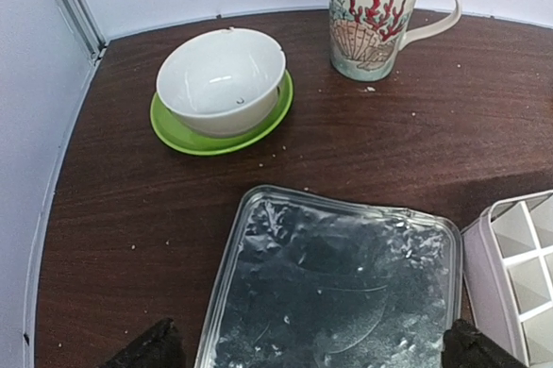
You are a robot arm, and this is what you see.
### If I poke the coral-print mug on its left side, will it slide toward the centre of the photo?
no

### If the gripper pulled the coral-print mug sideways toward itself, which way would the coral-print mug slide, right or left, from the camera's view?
left

